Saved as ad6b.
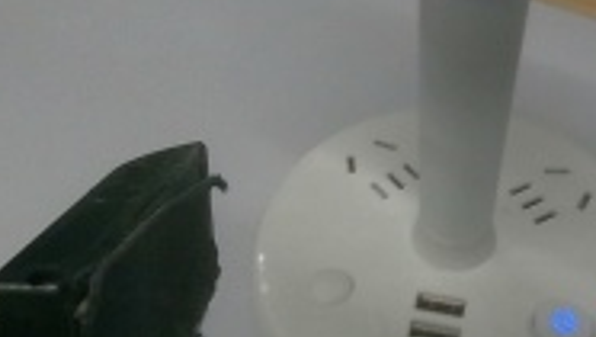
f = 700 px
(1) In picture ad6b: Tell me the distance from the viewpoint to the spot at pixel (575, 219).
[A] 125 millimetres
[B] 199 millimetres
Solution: [B]
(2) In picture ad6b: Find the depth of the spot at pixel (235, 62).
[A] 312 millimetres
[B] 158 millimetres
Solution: [A]
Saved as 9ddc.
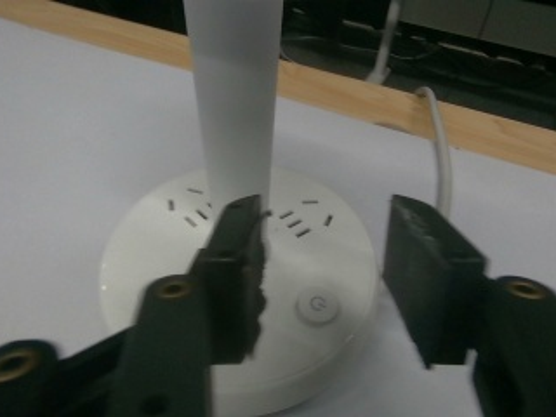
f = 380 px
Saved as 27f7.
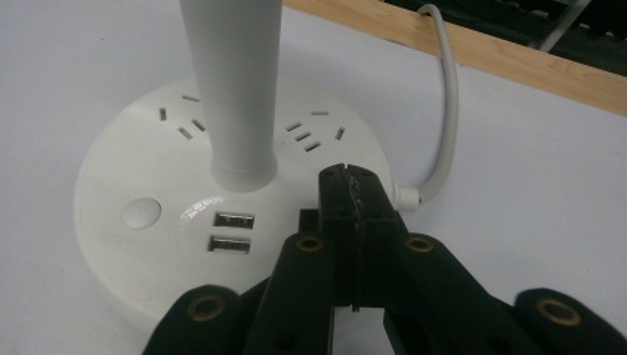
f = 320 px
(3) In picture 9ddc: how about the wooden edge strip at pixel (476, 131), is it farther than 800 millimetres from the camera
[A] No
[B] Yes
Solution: [A]
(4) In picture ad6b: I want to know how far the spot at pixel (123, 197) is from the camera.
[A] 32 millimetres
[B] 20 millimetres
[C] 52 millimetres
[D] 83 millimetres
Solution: [D]
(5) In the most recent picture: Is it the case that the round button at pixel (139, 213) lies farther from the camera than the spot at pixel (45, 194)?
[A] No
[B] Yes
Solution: [A]
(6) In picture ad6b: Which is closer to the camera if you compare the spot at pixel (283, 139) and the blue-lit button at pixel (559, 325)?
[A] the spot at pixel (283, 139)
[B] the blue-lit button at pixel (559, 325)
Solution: [B]
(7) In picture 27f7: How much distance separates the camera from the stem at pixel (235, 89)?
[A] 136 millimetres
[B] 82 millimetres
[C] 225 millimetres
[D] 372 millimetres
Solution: [B]
